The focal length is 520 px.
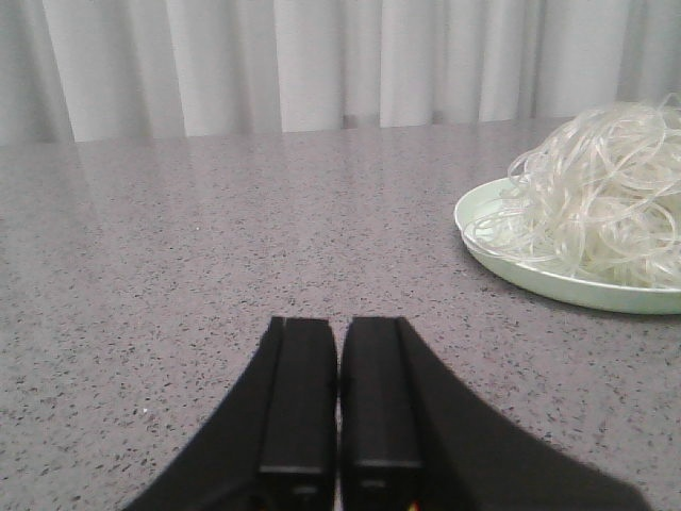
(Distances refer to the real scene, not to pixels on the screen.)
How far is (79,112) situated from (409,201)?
484mm

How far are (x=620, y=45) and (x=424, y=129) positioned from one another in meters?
0.261

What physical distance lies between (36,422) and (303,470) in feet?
0.670

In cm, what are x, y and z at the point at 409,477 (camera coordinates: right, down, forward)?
(1.0, 3.5, 7.6)

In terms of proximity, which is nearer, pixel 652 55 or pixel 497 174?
pixel 497 174

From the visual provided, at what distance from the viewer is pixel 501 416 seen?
0.077 m

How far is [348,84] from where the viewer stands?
27.99 inches

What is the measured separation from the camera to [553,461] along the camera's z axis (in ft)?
0.219

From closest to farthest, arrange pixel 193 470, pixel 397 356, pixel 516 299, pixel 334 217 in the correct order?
pixel 193 470, pixel 397 356, pixel 516 299, pixel 334 217

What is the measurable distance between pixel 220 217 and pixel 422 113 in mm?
373

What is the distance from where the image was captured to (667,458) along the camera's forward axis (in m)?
0.188

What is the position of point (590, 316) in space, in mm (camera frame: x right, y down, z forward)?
(128, 44, 271)

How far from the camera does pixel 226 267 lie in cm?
34.6

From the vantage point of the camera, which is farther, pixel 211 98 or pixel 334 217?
pixel 211 98

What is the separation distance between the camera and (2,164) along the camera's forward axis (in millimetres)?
630

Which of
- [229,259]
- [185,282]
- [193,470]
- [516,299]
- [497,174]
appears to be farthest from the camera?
[497,174]

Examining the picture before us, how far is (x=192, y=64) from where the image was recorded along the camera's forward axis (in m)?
0.672

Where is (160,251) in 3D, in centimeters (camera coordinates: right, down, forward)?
(-13.0, 1.4, 37.5)

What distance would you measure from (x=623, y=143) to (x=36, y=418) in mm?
325

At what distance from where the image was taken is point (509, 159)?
1.742ft

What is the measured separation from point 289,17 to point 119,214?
0.340 metres

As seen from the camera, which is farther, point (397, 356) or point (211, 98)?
point (211, 98)

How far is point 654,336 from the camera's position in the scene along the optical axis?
0.252 metres
